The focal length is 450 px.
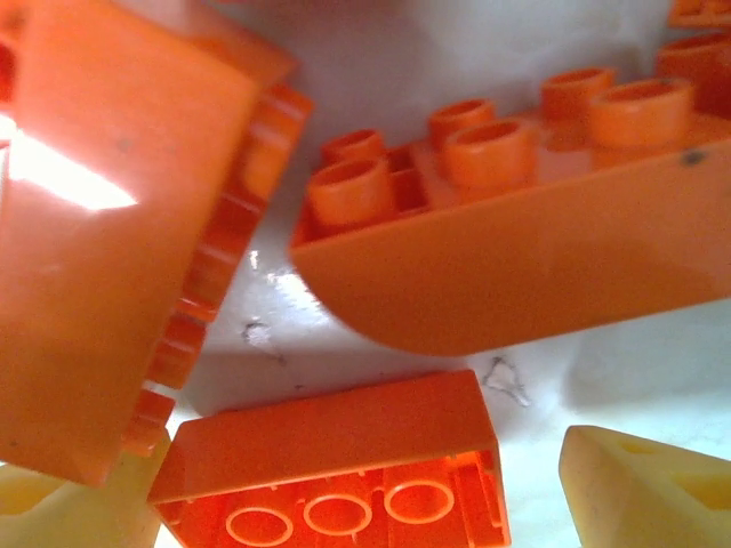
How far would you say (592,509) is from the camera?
8.2 cm

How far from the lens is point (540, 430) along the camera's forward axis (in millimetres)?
106

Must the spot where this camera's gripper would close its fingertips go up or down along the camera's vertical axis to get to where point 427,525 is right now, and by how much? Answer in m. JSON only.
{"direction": "down", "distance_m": 0.017}

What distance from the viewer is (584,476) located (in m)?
0.085

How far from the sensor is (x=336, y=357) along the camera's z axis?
94mm

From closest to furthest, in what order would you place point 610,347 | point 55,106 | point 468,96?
point 55,106 < point 468,96 < point 610,347

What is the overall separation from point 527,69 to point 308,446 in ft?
0.246

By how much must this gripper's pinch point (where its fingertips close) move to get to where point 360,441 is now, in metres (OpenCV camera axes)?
(-0.002, -0.005, -0.010)

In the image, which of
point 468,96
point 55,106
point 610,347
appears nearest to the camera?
point 55,106

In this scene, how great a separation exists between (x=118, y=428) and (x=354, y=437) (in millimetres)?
41

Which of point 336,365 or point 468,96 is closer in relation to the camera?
point 468,96

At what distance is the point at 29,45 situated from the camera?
0.121ft

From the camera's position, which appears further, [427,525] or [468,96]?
[427,525]

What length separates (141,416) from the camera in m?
0.062

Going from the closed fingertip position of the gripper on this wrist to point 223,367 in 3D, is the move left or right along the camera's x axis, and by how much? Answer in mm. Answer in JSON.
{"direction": "left", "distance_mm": 31}

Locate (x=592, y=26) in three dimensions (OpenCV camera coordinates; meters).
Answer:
(0.033, -0.037, 0.064)

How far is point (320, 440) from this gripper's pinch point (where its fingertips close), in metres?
0.013

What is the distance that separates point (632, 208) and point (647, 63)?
0.122ft

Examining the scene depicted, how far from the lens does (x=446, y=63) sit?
67 millimetres

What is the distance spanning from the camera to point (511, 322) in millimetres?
51

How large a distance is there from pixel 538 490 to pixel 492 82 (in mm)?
102

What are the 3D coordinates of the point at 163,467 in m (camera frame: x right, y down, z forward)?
(-0.040, 0.037, 0.088)

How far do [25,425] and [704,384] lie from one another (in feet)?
0.414

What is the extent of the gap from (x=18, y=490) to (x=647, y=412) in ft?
0.408

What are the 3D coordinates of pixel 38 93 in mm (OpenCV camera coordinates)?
(-29, -16, 39)

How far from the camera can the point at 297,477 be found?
80 mm
